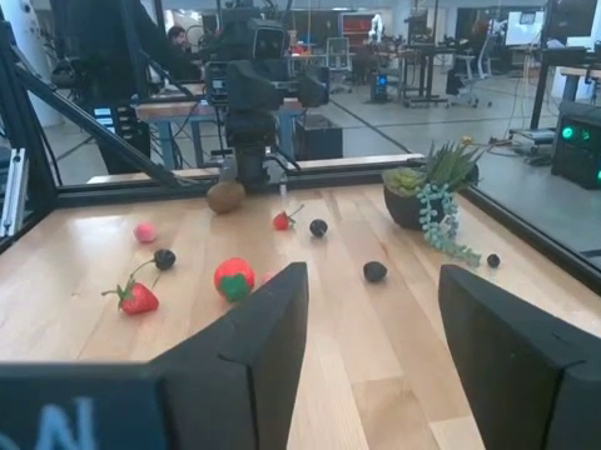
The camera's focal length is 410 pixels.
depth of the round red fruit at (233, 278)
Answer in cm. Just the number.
42.1
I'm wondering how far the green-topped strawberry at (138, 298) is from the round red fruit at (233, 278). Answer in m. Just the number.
0.097
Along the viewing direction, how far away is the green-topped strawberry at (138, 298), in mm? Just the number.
420
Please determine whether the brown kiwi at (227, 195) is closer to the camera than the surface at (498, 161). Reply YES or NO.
YES
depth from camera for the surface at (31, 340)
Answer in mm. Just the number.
395
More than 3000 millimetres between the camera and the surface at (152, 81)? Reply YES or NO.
NO
